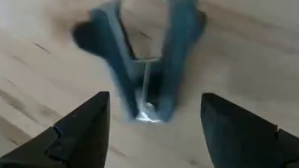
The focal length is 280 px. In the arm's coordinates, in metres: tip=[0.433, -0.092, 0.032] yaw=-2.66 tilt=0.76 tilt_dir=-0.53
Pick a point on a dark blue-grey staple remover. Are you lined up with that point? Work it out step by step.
Dark blue-grey staple remover: pixel (176, 49)
Where the gripper would land if lowered vertically: (172, 113)
Offset right in the picture ≈ 0.005 m
Offset up in the picture ≈ 0.027 m
Picture right, in the arm's axes = (cos(yaw), sin(yaw)) = (cos(-2.66), sin(-2.66)) = (-0.886, -0.463)
Picture up, in the arm's axes = (-sin(yaw), cos(yaw)) = (0.463, -0.886)
Move = offset right × picture right + offset up × picture up = 0.005 × (-0.886, -0.463) + 0.027 × (0.463, -0.886) = (0.008, -0.026) m
New position = tip + move = (0.433, -0.092) + (0.008, -0.026) = (0.441, -0.118) m
Distance to move = √(0.008² + (-0.026)²) = 0.027 m
Lined up (within 0.02 m)? 0.027 ≥ 0.02, so no
